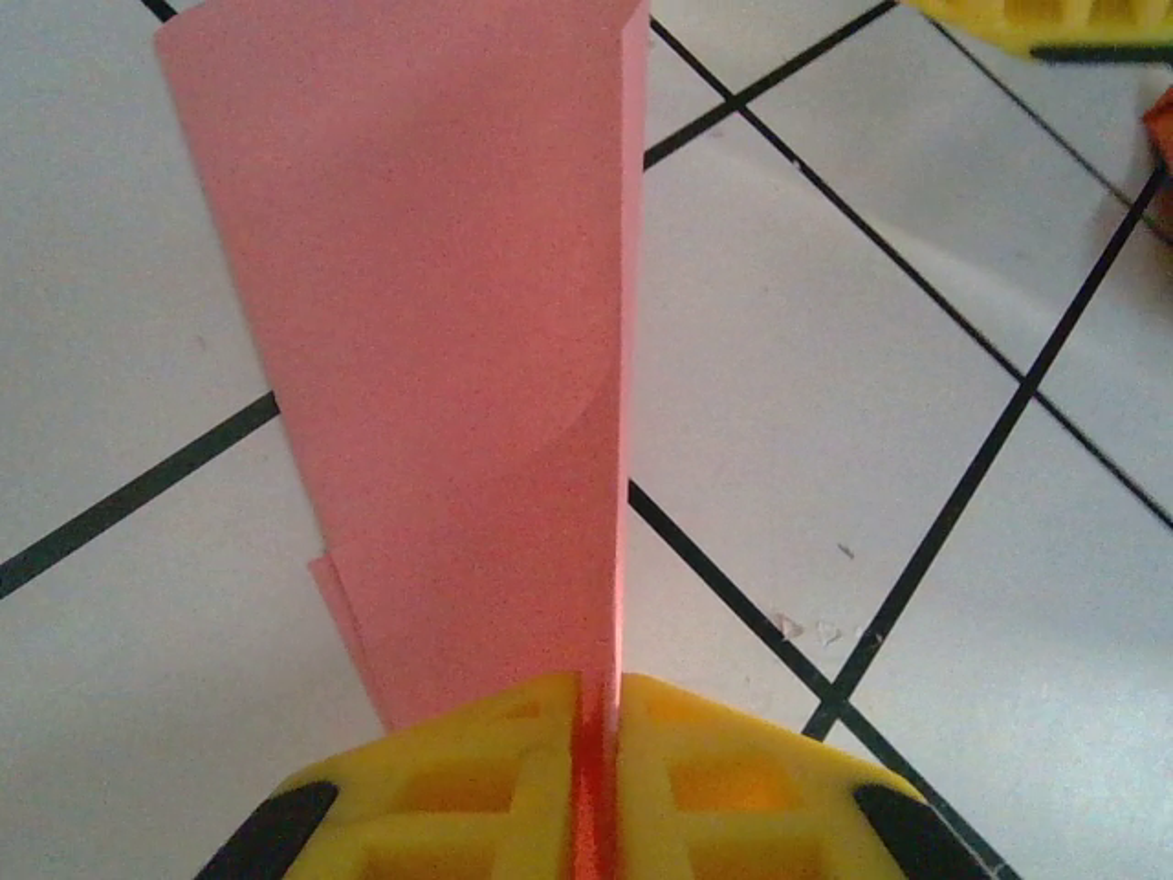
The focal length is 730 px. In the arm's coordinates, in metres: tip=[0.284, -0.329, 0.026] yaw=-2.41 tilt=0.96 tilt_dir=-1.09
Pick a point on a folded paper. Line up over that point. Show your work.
Folded paper: at (459, 330)
Where the gripper would land: (554, 721)
Offset right in the image ~ -0.020 m
Offset up in the image ~ 0.063 m
Image right, in the arm's axes = (cos(yaw), sin(yaw)) = (cos(-2.41), sin(-2.41)) = (-0.744, -0.668)
Image up, in the arm's axes = (-sin(yaw), cos(yaw)) = (0.668, -0.744)
Move = offset right * image right + offset up * image up = -0.020 * (-0.744, -0.668) + 0.063 * (0.668, -0.744) = (0.057, -0.034) m
Goal = tip + move = (0.284, -0.329) + (0.057, -0.034) = (0.341, -0.363) m
Distance to move = sqrt(0.057**2 + (-0.034)**2) = 0.066 m
Lined up to begin with (within 0.02 m)? 0.066 >= 0.02, so no
